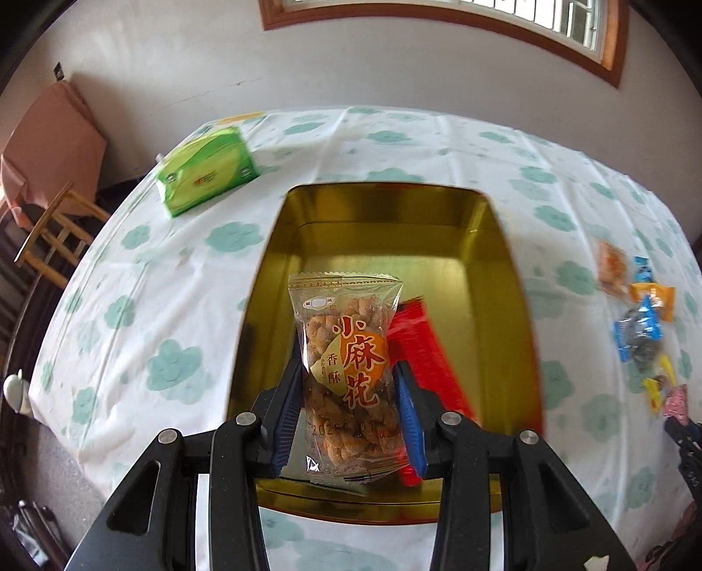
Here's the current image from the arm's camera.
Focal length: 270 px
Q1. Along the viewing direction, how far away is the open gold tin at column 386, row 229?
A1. approximately 0.25 meters

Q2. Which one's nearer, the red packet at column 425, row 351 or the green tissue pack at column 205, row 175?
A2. the red packet

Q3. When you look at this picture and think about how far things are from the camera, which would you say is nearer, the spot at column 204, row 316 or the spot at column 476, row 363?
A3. the spot at column 476, row 363

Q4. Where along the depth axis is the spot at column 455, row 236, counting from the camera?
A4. approximately 0.24 meters

